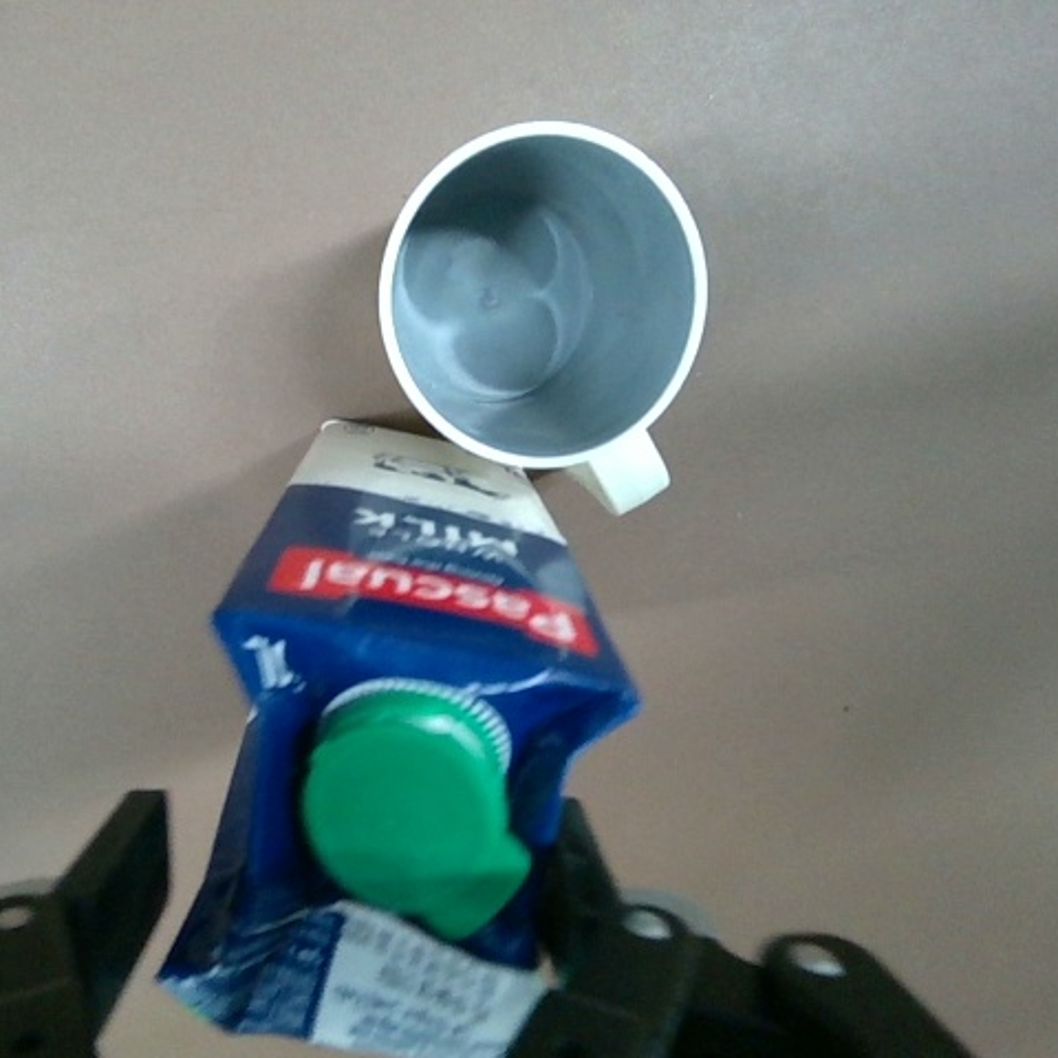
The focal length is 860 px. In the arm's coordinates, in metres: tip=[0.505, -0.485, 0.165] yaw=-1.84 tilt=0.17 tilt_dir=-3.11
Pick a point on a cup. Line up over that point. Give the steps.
Cup: at (543, 274)
Spot straight below the gripper: (352, 861)
Error right in the image ≈ 0.069 m
Error up in the image ≈ 0.115 m
Image right, in the arm's axes = (cos(yaw), sin(yaw)) = (cos(-1.84), sin(-1.84)) = (-0.266, -0.964)
Image up, in the arm's axes = (-sin(yaw), cos(yaw)) = (0.964, -0.266)
Move = error right * image right + error up * image up = 0.069 * (-0.266, -0.964) + 0.115 * (0.964, -0.266) = (0.093, -0.097) m
Goal = tip + move = (0.505, -0.485) + (0.093, -0.097) = (0.598, -0.582) m
Distance to move = sqrt(0.093^2 + (-0.097)^2) = 0.134 m
Lined up to begin with (within 0.02 m)? 0.134 >= 0.02, so no
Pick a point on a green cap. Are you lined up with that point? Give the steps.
Green cap: at (406, 781)
Spot straight below the gripper: (352, 861)
Error right in the image ≈ 0.010 m
Error up in the image ≈ 0.036 m
Image right, in the arm's axes = (cos(yaw), sin(yaw)) = (cos(-1.84), sin(-1.84)) = (-0.266, -0.964)
Image up, in the arm's axes = (-sin(yaw), cos(yaw)) = (0.964, -0.266)
Move = error right * image right + error up * image up = 0.010 * (-0.266, -0.964) + 0.036 * (0.964, -0.266) = (0.032, -0.019) m
Goal = tip + move = (0.505, -0.485) + (0.032, -0.019) = (0.537, -0.504) m
Distance to move = sqrt(0.032^2 + (-0.019)^2) = 0.037 m
Lined up (within 0.02 m)? 0.037 >= 0.02, so no
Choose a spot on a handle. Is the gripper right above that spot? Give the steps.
Handle: at (627, 472)
Spot straight below the gripper: (352, 861)
Error right in the image ≈ 0.077 m
Error up in the image ≈ 0.059 m
Image right, in the arm's axes = (cos(yaw), sin(yaw)) = (cos(-1.84), sin(-1.84)) = (-0.266, -0.964)
Image up, in the arm's axes = (-sin(yaw), cos(yaw)) = (0.964, -0.266)
Move = error right * image right + error up * image up = 0.077 * (-0.266, -0.964) + 0.059 * (0.964, -0.266) = (0.036, -0.090) m
Goal = tip + move = (0.505, -0.485) + (0.036, -0.090) = (0.541, -0.575) m
Distance to move = sqrt(0.036^2 + (-0.090)^2) = 0.097 m
Lined up (within 0.02 m)? 0.097 >= 0.02, so no
